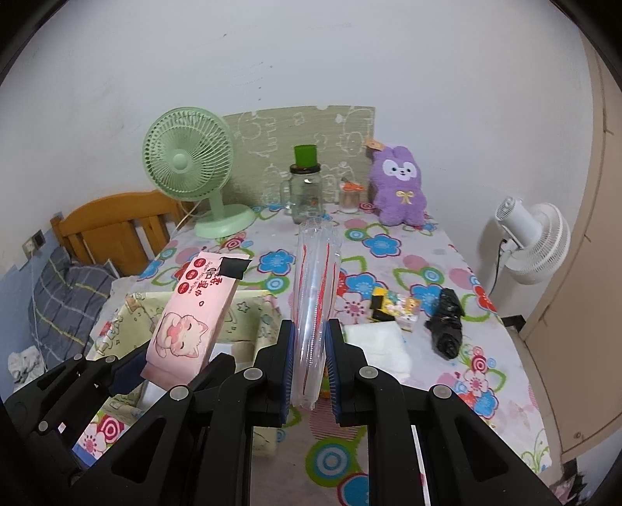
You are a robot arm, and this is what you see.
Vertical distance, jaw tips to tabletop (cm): 15.8
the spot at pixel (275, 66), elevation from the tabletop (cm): 40.7
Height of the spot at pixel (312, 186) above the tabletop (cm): 9.6
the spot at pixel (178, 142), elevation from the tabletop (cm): 25.0
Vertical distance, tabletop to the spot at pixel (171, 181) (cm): 17.1
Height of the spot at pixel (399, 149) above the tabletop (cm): 16.7
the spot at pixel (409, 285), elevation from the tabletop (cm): 0.0
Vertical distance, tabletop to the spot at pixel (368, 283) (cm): 0.0
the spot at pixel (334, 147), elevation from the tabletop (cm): 16.4
